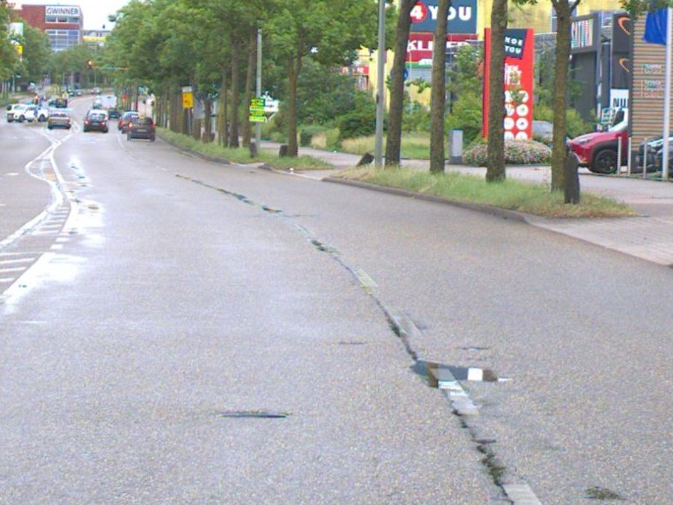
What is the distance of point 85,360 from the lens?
19.2m

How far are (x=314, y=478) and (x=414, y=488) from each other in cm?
53

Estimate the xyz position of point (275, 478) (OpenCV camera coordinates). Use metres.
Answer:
(-0.27, 0.98, 12.88)

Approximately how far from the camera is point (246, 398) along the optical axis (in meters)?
16.6

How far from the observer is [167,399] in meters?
16.6

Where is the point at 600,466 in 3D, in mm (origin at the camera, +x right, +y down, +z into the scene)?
(1234, 988, 13679)

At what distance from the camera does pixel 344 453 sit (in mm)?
13930

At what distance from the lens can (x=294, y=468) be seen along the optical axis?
524 inches

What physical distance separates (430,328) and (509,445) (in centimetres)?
795

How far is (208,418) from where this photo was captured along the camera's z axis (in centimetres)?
1553

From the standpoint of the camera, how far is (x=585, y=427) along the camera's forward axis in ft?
50.0

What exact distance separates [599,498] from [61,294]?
45.8ft

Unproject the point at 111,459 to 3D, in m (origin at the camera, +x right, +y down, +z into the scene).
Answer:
(-1.05, 0.96, 13.67)

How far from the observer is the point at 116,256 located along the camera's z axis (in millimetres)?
32540

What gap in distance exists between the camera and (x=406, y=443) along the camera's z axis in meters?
14.4
